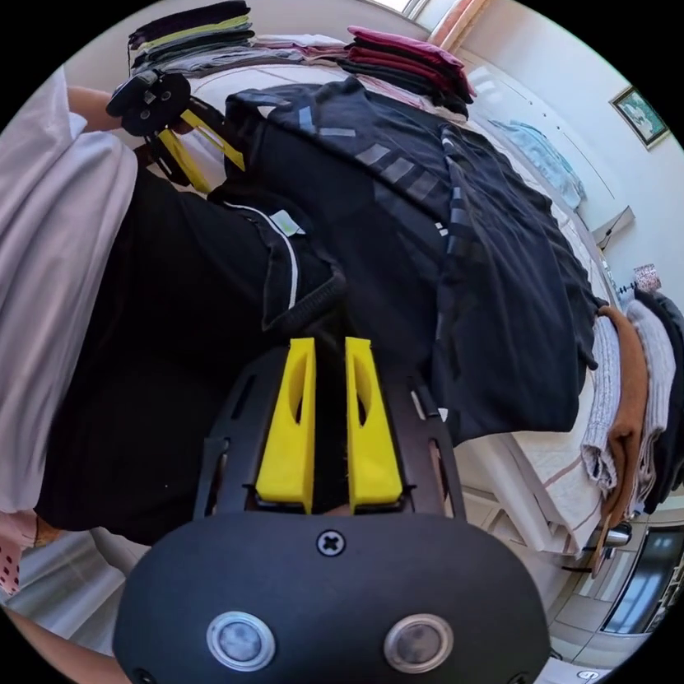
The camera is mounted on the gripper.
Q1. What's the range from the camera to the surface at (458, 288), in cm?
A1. About 24.7 cm from the camera.

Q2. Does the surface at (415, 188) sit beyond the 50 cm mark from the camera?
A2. Nope

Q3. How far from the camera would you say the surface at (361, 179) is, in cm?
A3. About 26.4 cm from the camera.

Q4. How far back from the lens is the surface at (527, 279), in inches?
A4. I'd estimate 9.8 in.

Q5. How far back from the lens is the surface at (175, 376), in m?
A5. It's about 0.188 m away.

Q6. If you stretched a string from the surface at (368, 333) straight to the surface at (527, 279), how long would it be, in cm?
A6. Close to 24.0 cm.

